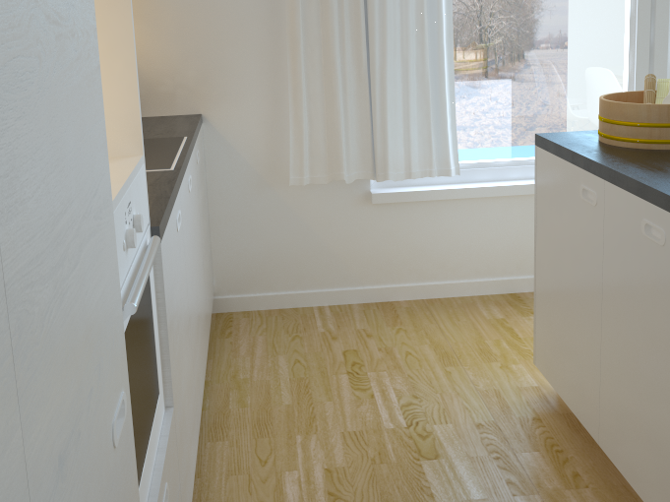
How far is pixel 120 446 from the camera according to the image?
52.3 inches

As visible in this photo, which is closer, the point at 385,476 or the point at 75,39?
the point at 75,39

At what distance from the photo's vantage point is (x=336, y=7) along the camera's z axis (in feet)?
12.3

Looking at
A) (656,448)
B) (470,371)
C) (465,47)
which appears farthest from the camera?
(465,47)

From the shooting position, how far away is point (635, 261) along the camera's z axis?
2.31 m

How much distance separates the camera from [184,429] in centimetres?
235

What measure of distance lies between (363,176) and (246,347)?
3.05ft

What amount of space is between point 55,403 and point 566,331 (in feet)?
7.25

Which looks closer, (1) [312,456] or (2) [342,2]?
(1) [312,456]

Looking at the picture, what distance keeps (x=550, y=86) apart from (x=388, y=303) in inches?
50.8

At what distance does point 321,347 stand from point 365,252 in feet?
2.06

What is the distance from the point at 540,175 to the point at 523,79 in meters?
1.24

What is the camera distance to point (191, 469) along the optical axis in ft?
8.17

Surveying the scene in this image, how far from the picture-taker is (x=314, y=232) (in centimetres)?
410

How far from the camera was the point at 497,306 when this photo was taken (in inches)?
162

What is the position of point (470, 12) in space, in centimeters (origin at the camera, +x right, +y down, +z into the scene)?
(63, -110, 398)

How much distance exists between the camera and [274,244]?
4.10 m

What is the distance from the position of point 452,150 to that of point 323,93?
25.7 inches

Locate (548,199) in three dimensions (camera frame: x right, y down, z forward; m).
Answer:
(0.71, -0.17, 2.94)

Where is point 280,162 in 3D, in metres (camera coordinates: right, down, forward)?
(-0.25, -0.41, 3.99)

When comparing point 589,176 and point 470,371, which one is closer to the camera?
point 589,176

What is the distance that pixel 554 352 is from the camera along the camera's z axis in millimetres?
3015

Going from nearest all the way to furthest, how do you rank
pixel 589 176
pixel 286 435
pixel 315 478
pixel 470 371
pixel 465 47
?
1. pixel 589 176
2. pixel 315 478
3. pixel 286 435
4. pixel 470 371
5. pixel 465 47
